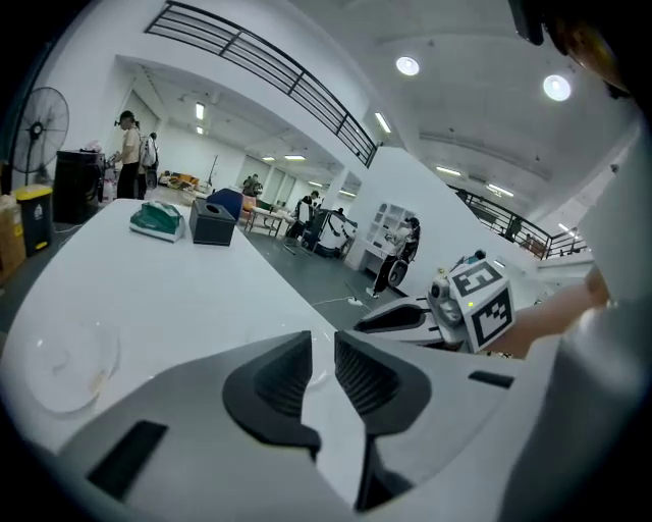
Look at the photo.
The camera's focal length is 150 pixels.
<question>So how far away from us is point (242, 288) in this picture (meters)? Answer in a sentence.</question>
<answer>Point (242, 288) sits about 0.33 m away.</answer>
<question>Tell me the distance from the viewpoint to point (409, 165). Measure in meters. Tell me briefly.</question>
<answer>Close to 3.33 m.</answer>
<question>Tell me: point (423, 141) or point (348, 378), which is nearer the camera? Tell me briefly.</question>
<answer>Point (348, 378).</answer>
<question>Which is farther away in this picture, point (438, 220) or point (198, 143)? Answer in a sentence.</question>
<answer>Point (198, 143) is deeper.</answer>
